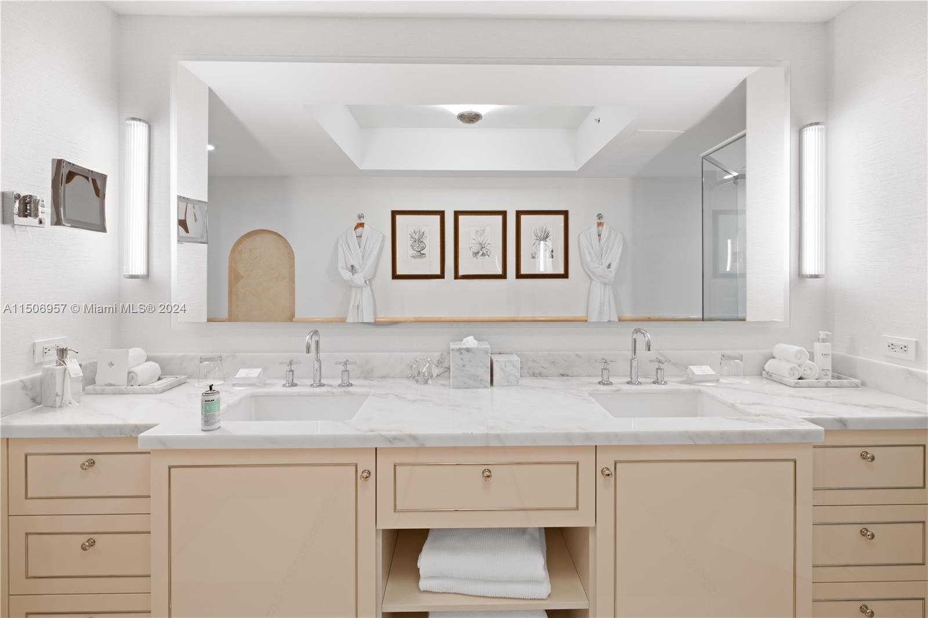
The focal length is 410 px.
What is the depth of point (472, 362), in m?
1.540
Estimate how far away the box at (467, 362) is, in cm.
161.1
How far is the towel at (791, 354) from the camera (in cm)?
161.5
